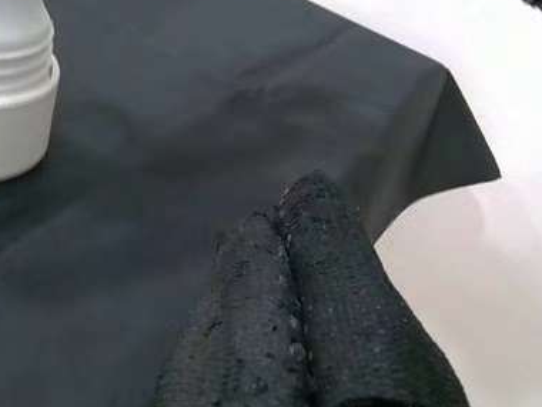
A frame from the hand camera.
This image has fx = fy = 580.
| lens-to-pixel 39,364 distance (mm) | 174 |
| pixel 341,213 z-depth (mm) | 85 |
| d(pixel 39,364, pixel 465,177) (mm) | 415 |
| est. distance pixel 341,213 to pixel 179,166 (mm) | 187 |
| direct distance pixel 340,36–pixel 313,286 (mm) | 413 |
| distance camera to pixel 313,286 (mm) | 69 |
